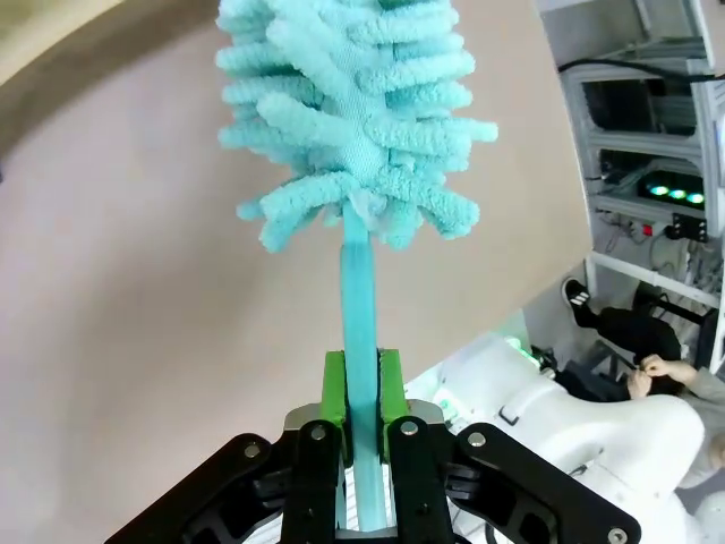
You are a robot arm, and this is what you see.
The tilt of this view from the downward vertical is 27°.
